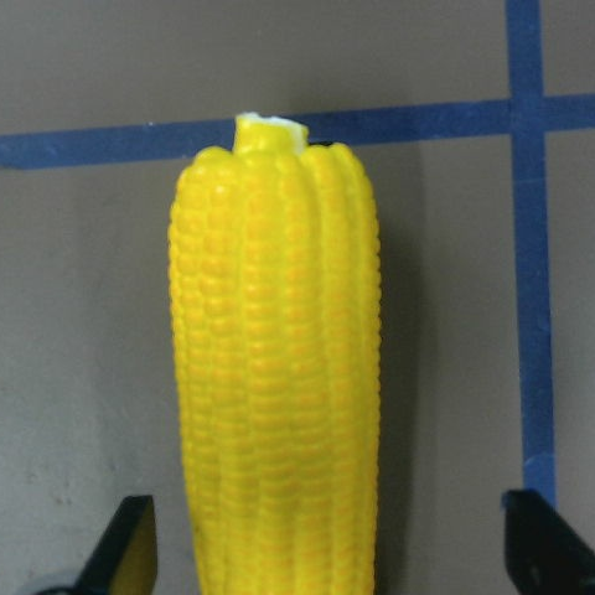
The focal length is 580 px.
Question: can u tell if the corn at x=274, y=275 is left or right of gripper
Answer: Easy: left.

